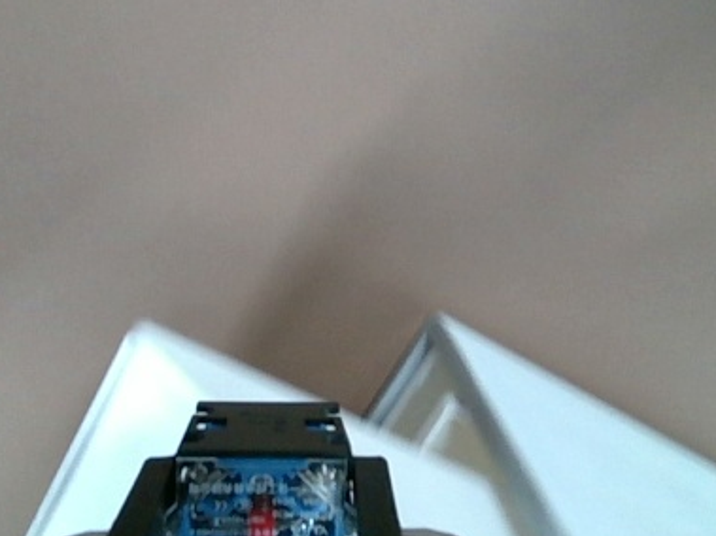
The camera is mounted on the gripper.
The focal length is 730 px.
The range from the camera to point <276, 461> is 0.142 m.
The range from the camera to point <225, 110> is 0.373 m.
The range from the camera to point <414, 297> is 0.417 m.
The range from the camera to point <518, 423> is 0.320 m.
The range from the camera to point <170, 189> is 0.383 m.
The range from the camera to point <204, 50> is 0.362 m.
